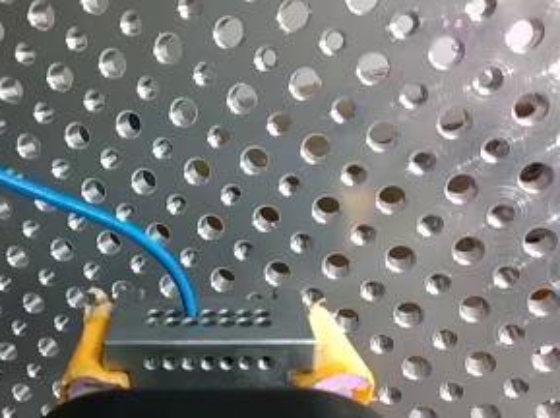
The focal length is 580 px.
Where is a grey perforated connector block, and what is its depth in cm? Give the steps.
Position in the image: (239, 347)
Endpoints: (105, 347), (312, 338)
Span in the image = √((312 - 105)² + (347 - 338)²) = 207 px
Actual span ≈ 4.0 cm
Depth = focal length · actual span / span in the image = 580 · 4.0 / 207 = 11.2 cm
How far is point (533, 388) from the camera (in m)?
0.193
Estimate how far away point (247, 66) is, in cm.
18.2
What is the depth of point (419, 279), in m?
0.191
